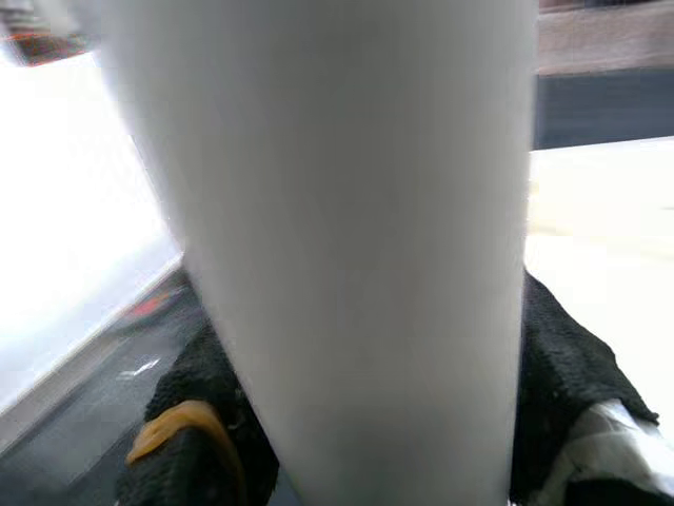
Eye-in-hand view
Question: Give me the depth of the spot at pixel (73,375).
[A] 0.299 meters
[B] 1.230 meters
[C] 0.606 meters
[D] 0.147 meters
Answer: A

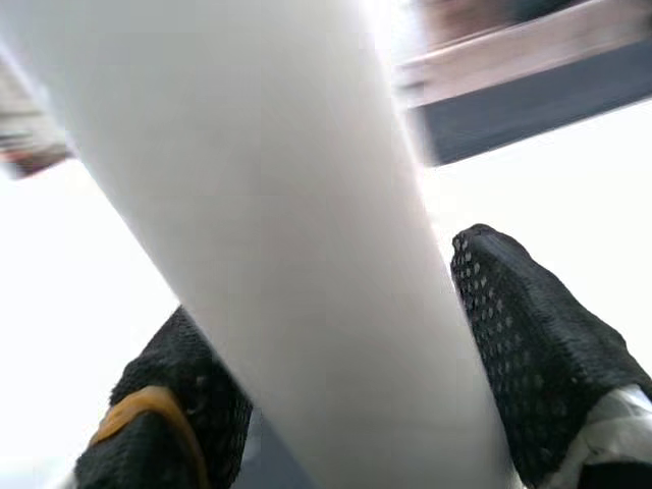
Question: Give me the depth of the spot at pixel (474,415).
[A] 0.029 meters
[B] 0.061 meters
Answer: B

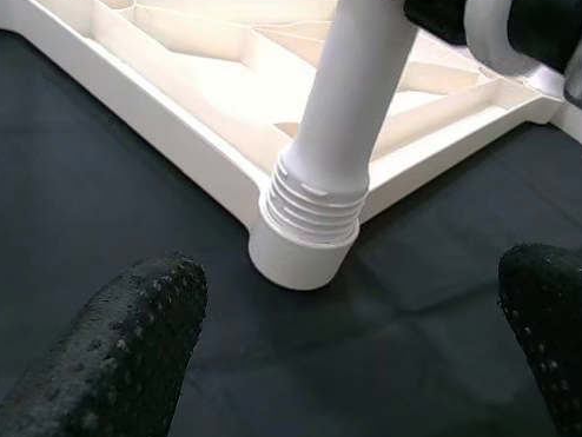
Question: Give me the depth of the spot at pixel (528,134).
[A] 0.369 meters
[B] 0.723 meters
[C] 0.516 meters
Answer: C

